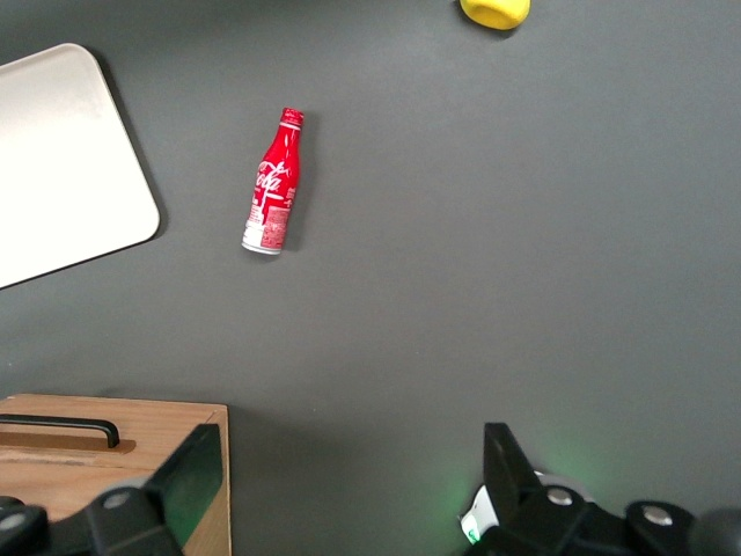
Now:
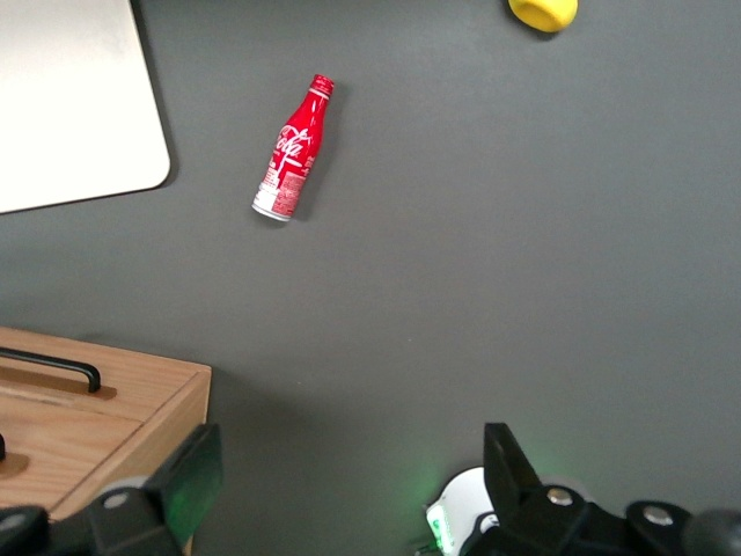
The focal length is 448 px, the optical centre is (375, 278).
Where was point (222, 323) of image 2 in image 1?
[231, 361]
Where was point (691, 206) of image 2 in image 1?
[682, 178]
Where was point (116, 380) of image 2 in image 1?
[134, 432]
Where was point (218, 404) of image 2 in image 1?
[238, 441]
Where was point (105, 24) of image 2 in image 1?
[81, 93]
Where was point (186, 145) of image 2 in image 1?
[172, 194]
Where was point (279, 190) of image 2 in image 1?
[265, 225]
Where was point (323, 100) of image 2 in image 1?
[295, 131]
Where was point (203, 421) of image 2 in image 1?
[226, 459]
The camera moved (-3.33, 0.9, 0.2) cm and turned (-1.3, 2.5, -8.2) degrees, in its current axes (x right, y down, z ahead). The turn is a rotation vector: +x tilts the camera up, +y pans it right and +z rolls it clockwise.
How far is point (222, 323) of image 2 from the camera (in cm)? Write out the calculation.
Same point in image 1: (231, 361)
Lens distortion: small
Corrected for the turn = (231, 361) rotated by (1.3, -2.5, 8.2) degrees = (200, 329)
Parallax in x = 200 − 222 = -22 px
Pixels from centre = 200 − 375 = -175 px
Depth = (focal length × move right − pixels from centre × move ahead) ÷ parallax = (448 × (-3.33) − (-175) × 0.2) ÷ (-22) = (-1491.84 − (-35)) ÷ (-22) = -1456.84 ÷ (-22) = 66.2 cm
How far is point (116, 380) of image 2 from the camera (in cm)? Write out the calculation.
Same point in image 1: (134, 432)
Lens distortion: small
Corrected for the turn = (134, 432) rotated by (1.3, -2.5, 8.2) degrees = (91, 387)
Parallax in x = 91 − 116 = -25 px
Pixels from centre = 91 − 375 = -284 px
Depth = (focal length × move right − pixels from centre × move ahead) ÷ parallax = (448 × (-3.33) − (-284) × 0.2) ÷ (-25) = (-1491.84 − (-56.8)) ÷ (-25) = -1435.04 ÷ (-25) = 57.4 cm
